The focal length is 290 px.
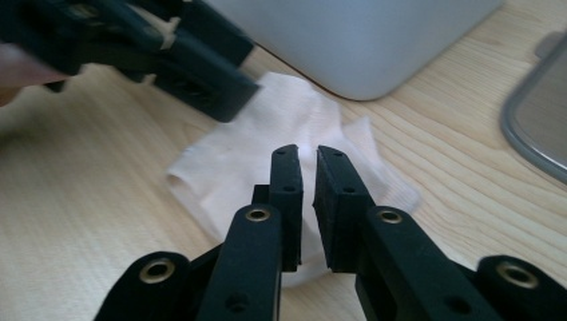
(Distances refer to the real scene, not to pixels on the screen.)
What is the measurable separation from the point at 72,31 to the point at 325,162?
72mm

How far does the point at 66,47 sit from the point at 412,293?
0.09m

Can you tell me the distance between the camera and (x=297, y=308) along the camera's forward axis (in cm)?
12.0

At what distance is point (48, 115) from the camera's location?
182mm

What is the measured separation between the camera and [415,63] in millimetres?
184

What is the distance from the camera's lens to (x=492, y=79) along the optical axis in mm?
201

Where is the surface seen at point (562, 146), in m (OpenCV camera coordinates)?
(0.159, -0.008, 0.165)

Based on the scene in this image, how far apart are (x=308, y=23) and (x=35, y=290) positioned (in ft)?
0.61

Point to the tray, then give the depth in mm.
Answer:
(542, 126), 174 mm

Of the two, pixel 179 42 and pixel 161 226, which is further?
pixel 161 226

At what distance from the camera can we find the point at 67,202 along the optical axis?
148mm

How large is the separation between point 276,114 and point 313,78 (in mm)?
73

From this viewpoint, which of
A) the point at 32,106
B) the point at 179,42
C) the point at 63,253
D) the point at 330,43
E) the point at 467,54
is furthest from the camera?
the point at 467,54

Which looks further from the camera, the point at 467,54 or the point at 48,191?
the point at 467,54

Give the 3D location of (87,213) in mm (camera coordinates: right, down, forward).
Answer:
(-98, 27, 145)

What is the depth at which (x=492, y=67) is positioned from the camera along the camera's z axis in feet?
0.68

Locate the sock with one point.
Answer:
(268, 154)

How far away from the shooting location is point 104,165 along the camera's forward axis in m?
0.16

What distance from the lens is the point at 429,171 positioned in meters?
0.16
